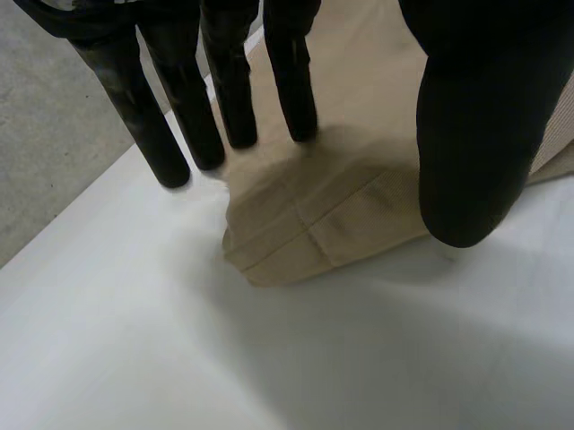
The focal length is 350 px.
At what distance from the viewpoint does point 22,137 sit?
1.488ft

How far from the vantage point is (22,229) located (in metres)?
0.47

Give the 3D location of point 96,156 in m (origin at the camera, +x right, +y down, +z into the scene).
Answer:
(-0.281, -0.091, 0.514)

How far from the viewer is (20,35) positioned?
1.431 feet

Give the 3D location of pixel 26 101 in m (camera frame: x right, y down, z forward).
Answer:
(-0.337, -0.150, 0.450)

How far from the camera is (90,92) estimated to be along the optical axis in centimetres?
49.6

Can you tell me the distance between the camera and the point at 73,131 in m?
0.49

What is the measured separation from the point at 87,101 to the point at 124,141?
0.07 metres

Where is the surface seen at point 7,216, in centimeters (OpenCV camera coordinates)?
(-36.7, -0.2, 45.7)

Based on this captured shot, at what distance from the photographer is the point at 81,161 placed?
502mm

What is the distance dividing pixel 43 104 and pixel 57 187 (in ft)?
0.37

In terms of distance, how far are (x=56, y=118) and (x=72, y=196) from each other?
0.354ft

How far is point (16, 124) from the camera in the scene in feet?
1.47

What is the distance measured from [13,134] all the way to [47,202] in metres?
0.09

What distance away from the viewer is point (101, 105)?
0.51m

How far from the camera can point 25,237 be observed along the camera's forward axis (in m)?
0.47
